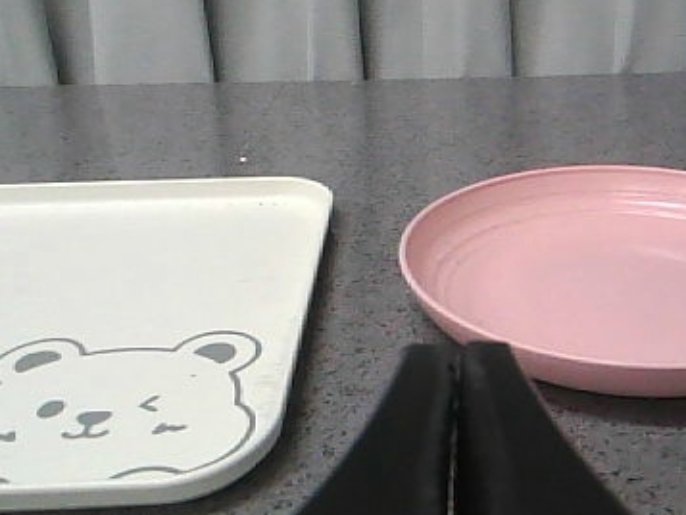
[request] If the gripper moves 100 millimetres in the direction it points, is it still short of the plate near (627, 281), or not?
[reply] Yes
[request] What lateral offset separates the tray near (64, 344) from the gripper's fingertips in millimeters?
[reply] Left 159 millimetres
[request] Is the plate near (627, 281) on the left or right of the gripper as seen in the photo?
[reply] Right
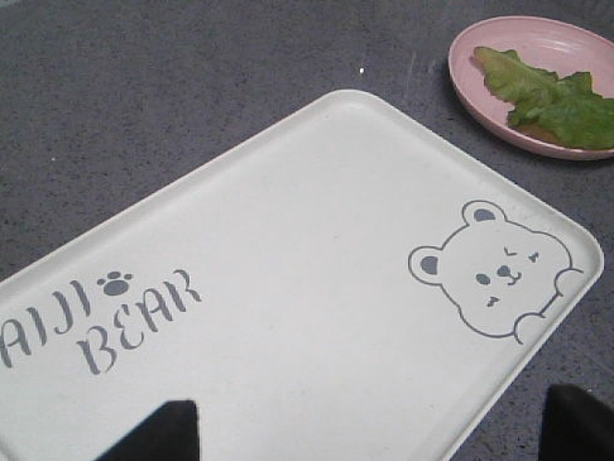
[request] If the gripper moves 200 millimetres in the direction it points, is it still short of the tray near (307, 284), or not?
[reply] Yes
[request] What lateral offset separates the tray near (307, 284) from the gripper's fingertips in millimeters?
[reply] Left 36 millimetres
